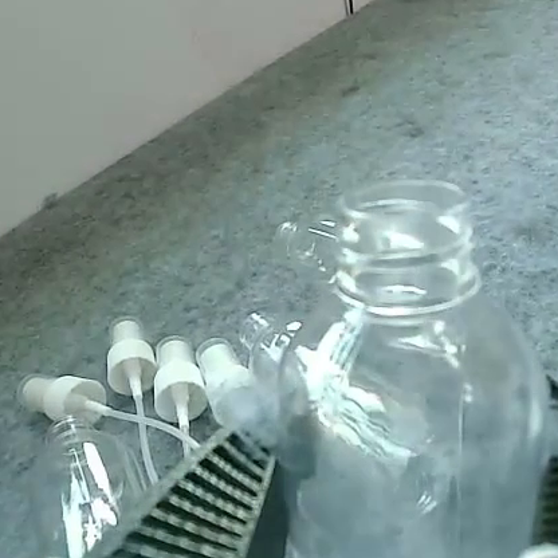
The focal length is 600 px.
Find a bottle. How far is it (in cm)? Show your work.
Location: (90, 480)
Endpoints: (48, 555), (108, 435)
Apparent span = sqrt((108 - 48)^2 + (555 - 435)^2) = 134 px
True span: about 5.4 cm
Distance from the camera = focal length * true span / apparent span = 600 * 5.4 / 134 = 24.2 cm
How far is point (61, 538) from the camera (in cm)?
24.0
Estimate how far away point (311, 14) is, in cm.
61.1
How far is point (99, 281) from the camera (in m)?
0.372
